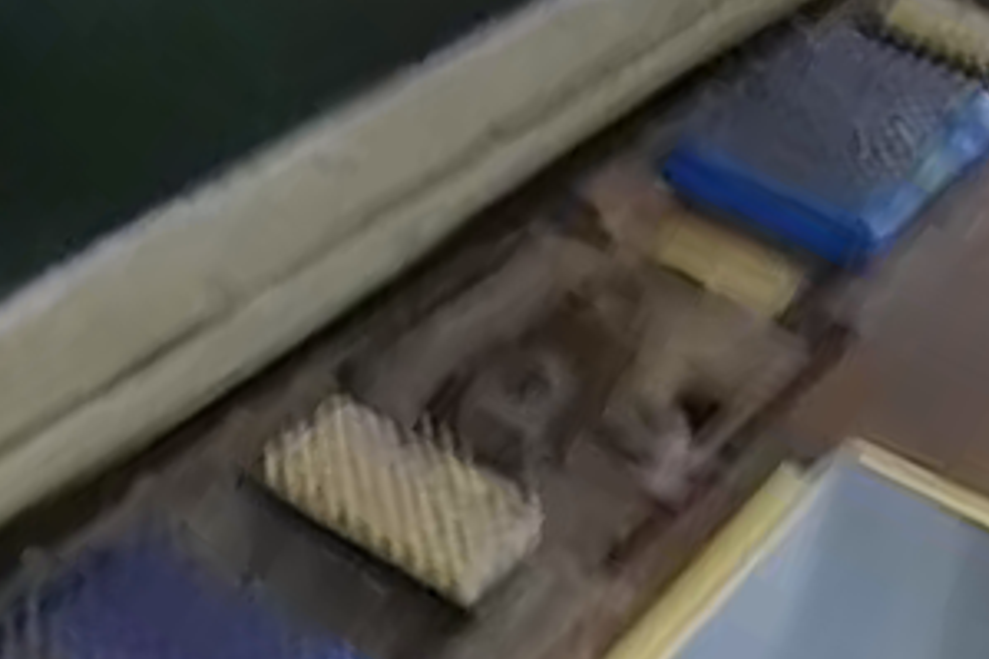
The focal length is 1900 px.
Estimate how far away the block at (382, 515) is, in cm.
73.5
